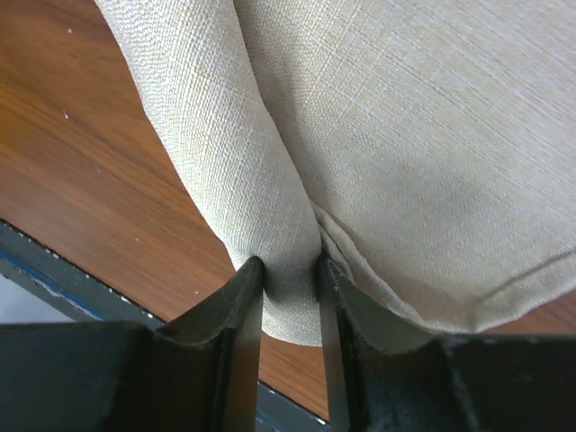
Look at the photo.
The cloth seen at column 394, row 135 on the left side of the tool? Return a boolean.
False
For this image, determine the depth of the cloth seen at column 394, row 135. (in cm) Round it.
In camera coordinates, the cloth seen at column 394, row 135 has a depth of 11 cm.
